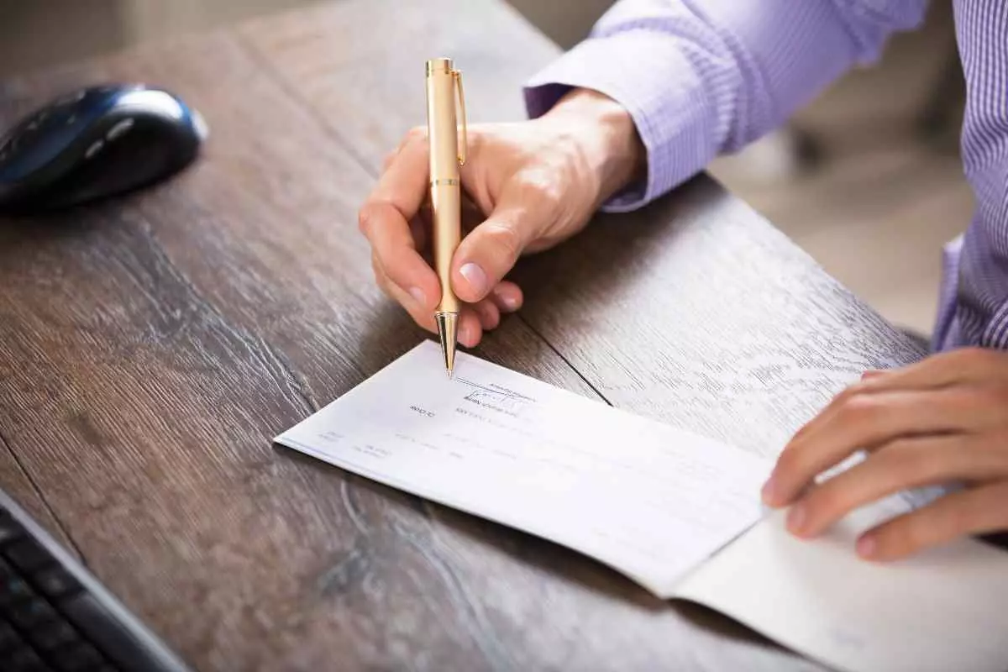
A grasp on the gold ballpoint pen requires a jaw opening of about one centimetre.
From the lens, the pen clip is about sixty-eight centimetres away.
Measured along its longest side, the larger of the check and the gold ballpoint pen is the check.
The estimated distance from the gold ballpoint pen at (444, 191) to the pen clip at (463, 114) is four centimetres.
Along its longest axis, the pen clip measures four centimetres.
